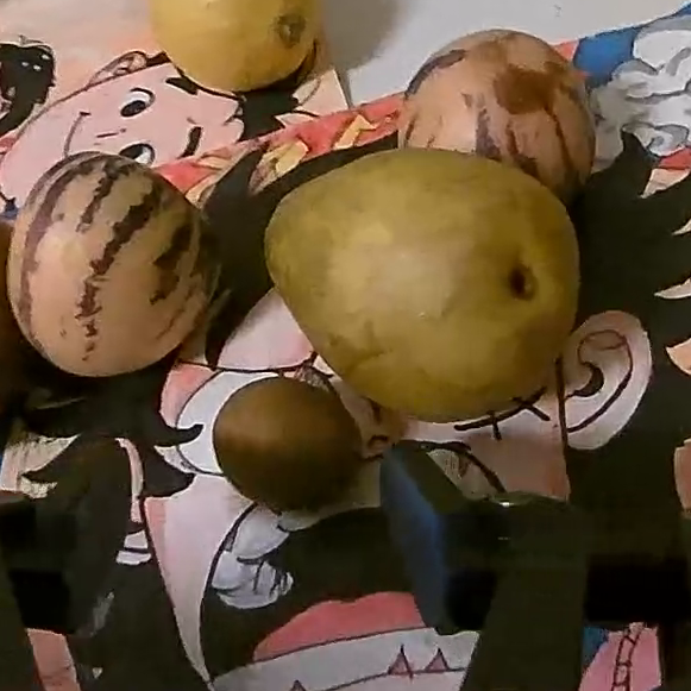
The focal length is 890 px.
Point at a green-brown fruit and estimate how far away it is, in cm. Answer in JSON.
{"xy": [431, 272], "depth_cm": 15.3}
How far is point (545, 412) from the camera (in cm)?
17.5
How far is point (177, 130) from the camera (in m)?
0.296
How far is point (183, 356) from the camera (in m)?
0.219
